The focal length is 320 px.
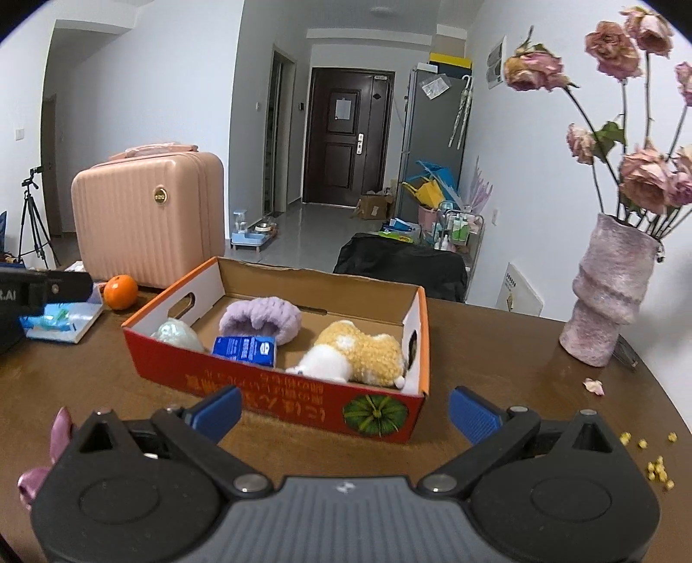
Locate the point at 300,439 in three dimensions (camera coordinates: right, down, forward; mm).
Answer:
(-44, 122, 291)

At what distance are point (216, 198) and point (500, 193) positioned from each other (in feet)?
5.118

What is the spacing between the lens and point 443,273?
3.776 feet

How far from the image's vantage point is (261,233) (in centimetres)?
294.7

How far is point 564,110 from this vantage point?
796mm

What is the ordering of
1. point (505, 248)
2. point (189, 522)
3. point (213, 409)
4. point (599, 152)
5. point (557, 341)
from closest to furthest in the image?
point (189, 522)
point (213, 409)
point (599, 152)
point (557, 341)
point (505, 248)

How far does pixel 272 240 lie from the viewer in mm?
3156

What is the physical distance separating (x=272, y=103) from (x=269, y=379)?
373.6cm

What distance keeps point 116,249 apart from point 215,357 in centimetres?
38.3

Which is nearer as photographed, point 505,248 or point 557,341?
point 557,341

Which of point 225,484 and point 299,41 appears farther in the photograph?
point 299,41

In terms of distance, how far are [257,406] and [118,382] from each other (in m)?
0.191

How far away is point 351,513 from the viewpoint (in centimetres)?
4.8

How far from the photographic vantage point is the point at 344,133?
4084 mm

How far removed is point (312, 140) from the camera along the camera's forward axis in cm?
417.3

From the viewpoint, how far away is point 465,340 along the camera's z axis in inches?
18.34

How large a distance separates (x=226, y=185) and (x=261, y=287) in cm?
244.1

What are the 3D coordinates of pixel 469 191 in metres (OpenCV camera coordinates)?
(0.937, -0.928, 2.227)

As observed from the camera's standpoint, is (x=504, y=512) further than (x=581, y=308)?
No

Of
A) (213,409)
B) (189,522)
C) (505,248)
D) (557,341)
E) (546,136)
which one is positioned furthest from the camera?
(505,248)

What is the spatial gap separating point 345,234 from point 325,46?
9.437ft

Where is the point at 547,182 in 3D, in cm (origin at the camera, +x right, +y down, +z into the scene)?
(77.6, -50.1, 99.5)

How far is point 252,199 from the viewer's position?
309.5 centimetres
